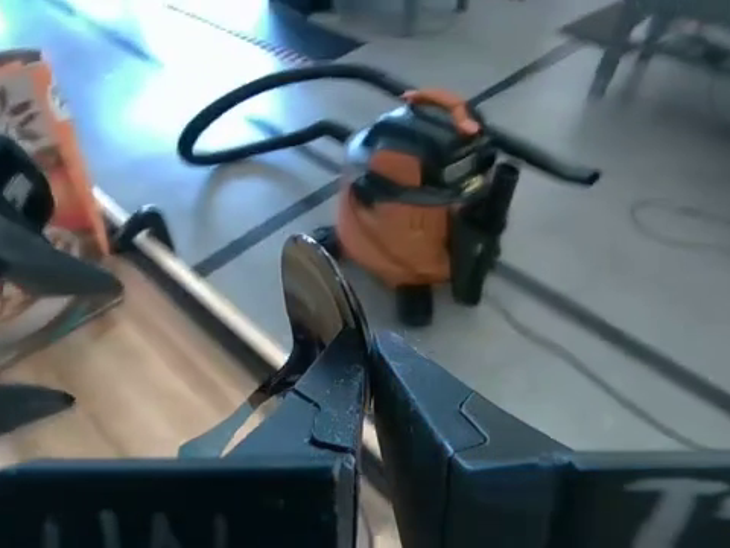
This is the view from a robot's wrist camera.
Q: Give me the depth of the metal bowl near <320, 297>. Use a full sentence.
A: The distance between the camera and the metal bowl near <320, 297> comes out to 0.12 m.
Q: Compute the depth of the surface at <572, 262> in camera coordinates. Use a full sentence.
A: The distance between the lens and the surface at <572, 262> is 1.84 m.
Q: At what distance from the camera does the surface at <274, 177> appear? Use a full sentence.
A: The surface at <274, 177> has a depth from the camera of 2.12 m.
